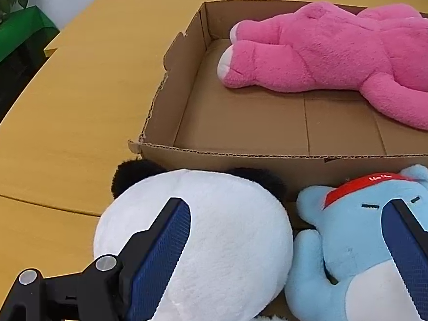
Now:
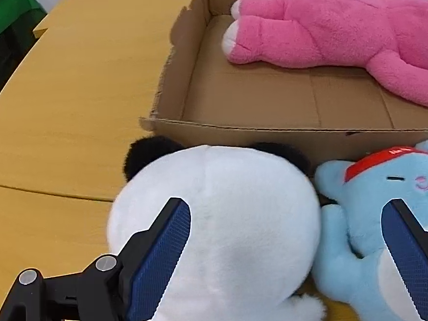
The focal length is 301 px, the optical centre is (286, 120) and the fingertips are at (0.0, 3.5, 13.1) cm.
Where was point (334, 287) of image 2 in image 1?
[305, 310]
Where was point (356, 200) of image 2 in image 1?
[332, 226]
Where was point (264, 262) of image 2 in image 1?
[227, 283]
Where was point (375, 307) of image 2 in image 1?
out of view
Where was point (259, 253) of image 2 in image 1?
[223, 273]
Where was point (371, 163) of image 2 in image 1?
[350, 189]
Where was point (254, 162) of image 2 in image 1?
[228, 187]
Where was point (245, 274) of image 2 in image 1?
[207, 293]
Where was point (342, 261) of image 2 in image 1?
[314, 286]
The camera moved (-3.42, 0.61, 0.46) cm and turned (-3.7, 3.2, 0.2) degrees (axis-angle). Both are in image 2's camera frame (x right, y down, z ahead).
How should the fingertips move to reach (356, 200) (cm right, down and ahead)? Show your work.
In image 1: (332, 226)
Lens distortion: small
With the camera's turn undone = (332, 226) rotated by (3.7, -3.2, -0.2) degrees = (314, 204)
Disparity in x = 314 - 356 = -42 px
Pixels from centre = 314 - 286 = 28 px
Depth = (focal length · move right - pixels from centre · move ahead) / disparity = (301 · (-3.42) - 28 · 0.46) / (-42) = (-1029.42 - 12.88) / (-42) = -1042.3 / (-42) = 24.8 cm
Right of the camera ≈ 6.1 cm
Down from the camera ≈ 6.8 cm
From the fingertips = (right, down, depth) - fingertips = (6.1, 6.8, 24.8) - (0.0, 3.5, 13.1) = (6.1, 3.3, 11.7) cm
Would the fingertips close on that exact spot? no
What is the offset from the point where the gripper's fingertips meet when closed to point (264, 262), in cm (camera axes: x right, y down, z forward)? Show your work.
In image 1: (227, 283)
Lens distortion: too large to triangulate
Depth by eye ≈ 16.4 cm
Right of the camera ≈ -1.3 cm
Down from the camera ≈ 8.4 cm
From the fingertips = (right, down, depth) - fingertips = (-1.3, 8.4, 16.4) - (0.0, 3.5, 13.1) = (-1.3, 4.9, 3.3) cm
Would the fingertips close on that exact spot? no
